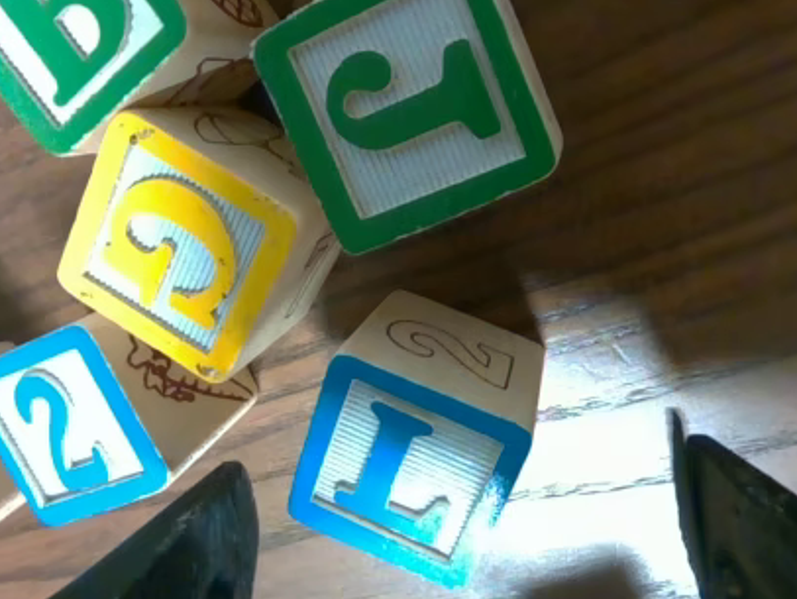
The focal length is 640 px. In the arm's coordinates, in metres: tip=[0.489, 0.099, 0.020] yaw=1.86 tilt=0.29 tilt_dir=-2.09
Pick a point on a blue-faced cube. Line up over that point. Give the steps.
Blue-faced cube: pixel (53, 411)
Where the gripper would land: (446, 506)
Offset right in the picture ≈ -0.062 m
Offset up in the picture ≈ 0.011 m
Picture right, in the arm's axes = (cos(yaw), sin(yaw)) = (cos(1.86), sin(1.86)) = (-0.285, 0.958)
Picture up, in the arm's axes = (-sin(yaw), cos(yaw)) = (-0.958, -0.285)
Move = offset right * picture right + offset up * picture up = -0.062 * (-0.285, 0.958) + 0.011 * (-0.958, -0.285) = (0.007, -0.063) m
New position = tip + move = (0.489, 0.099) + (0.007, -0.063) = (0.496, 0.036) m
Distance to move = sqrt(0.007^2 + (-0.063)^2) = 0.063 m
Lined up already (within 0.02 m)? 0.063 >= 0.02, so no
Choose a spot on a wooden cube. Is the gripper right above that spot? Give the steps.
Wooden cube: pixel (425, 413)
Where the gripper would land: (446, 506)
Offset right in the picture ≈ -0.001 m
Offset up in the picture ≈ 0.017 m
Picture right, in the arm's axes = (cos(yaw), sin(yaw)) = (cos(1.86), sin(1.86)) = (-0.285, 0.958)
Picture up, in the arm's axes = (-sin(yaw), cos(yaw)) = (-0.958, -0.285)
Move = offset right * picture right + offset up * picture up = -0.001 * (-0.285, 0.958) + 0.017 * (-0.958, -0.285) = (-0.016, -0.006) m
New position = tip + move = (0.489, 0.099) + (-0.016, -0.006) = (0.473, 0.093) m
Distance to move = sqrt((-0.016)^2 + (-0.006)^2) = 0.017 m
Lined up (within 0.02 m)? 0.017 < 0.02, so yes
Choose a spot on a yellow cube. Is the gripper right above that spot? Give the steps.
Yellow cube: pixel (203, 248)
Where the gripper would land: (446, 506)
Offset right in the picture ≈ -0.034 m
Offset up in the picture ≈ 0.038 m
Picture right, in the arm's axes = (cos(yaw), sin(yaw)) = (cos(1.86), sin(1.86)) = (-0.285, 0.958)
Picture up, in the arm's axes = (-sin(yaw), cos(yaw)) = (-0.958, -0.285)
Move = offset right * picture right + offset up * picture up = -0.034 * (-0.285, 0.958) + 0.038 * (-0.958, -0.285) = (-0.027, -0.043) m
New position = tip + move = (0.489, 0.099) + (-0.027, -0.043) = (0.462, 0.056) m
Distance to move = sqrt((-0.027)^2 + (-0.043)^2) = 0.051 m
Lined up (within 0.02 m)? 0.051 >= 0.02, so no
